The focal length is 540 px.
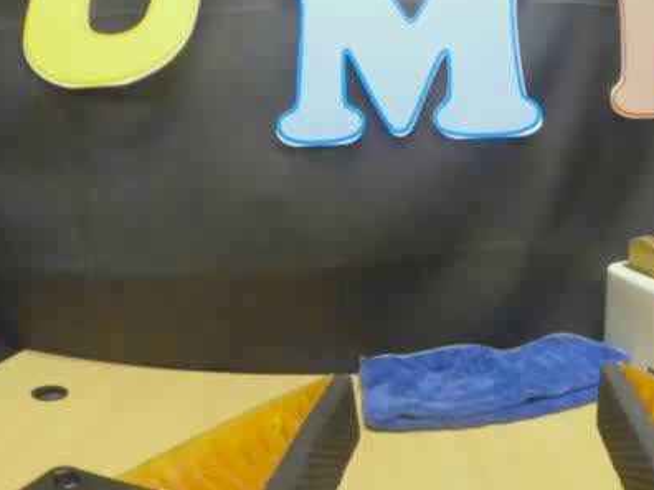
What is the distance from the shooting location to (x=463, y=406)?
64.9 cm

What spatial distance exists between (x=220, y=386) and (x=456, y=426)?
365 mm

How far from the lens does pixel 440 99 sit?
758mm

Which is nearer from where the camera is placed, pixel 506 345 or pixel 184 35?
pixel 184 35

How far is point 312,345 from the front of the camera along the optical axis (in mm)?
821

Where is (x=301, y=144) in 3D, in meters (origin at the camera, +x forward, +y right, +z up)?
(0.769, -0.041, 0.166)

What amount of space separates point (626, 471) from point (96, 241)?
2.719 feet

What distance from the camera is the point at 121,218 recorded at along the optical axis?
79.3 cm

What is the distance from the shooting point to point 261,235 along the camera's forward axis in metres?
0.79

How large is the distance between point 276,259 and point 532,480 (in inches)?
19.42

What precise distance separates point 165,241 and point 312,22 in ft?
1.45

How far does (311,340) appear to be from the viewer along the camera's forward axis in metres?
0.82

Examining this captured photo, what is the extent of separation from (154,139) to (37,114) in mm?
228

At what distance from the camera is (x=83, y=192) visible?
2.581 feet

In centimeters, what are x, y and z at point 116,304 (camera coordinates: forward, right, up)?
(82.5, -35.2, -12.1)

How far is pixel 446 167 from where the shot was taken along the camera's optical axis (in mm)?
771

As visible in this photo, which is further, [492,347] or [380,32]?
[492,347]

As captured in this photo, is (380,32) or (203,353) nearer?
(380,32)

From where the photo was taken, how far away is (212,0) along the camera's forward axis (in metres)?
0.74

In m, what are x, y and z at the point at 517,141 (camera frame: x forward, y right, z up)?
(0.764, 0.294, 0.181)

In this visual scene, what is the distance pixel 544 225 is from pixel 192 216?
548 mm
